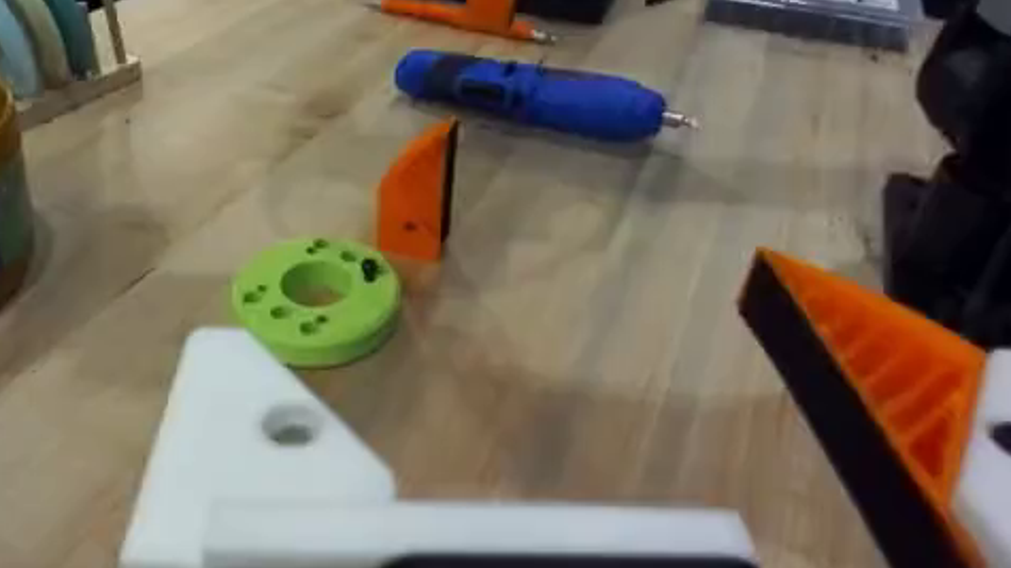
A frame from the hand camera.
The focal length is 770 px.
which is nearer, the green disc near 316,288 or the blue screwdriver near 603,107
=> The green disc
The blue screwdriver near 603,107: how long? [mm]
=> 238 millimetres
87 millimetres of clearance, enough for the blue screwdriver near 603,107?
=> Yep
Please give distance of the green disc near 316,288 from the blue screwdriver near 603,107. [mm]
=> 267 millimetres
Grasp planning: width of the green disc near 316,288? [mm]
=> 86 millimetres
